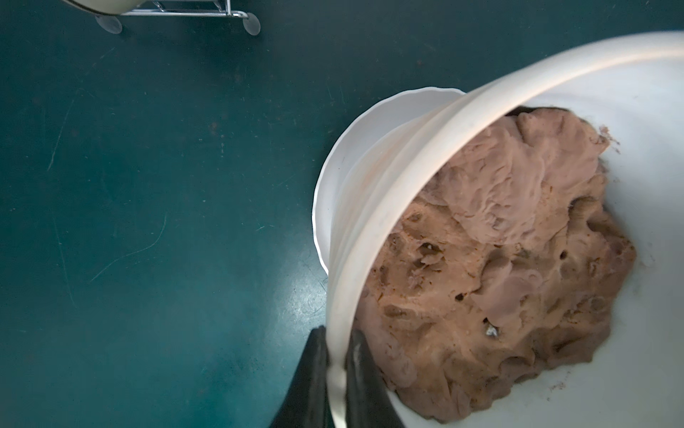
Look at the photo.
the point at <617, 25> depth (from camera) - 21.8 cm.
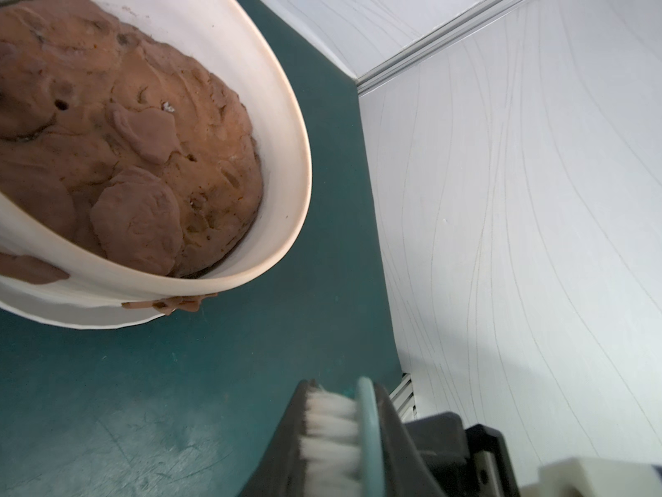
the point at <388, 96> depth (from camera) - 68.8 cm.
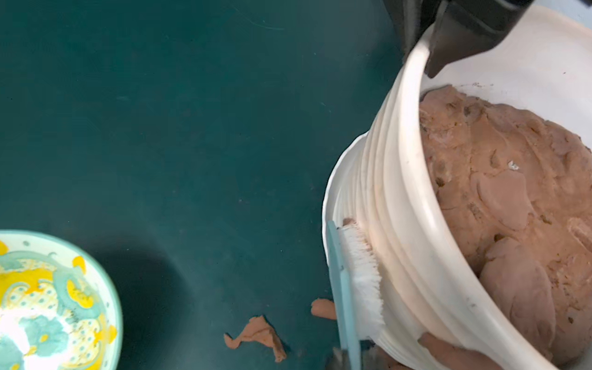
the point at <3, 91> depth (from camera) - 28.7 cm.
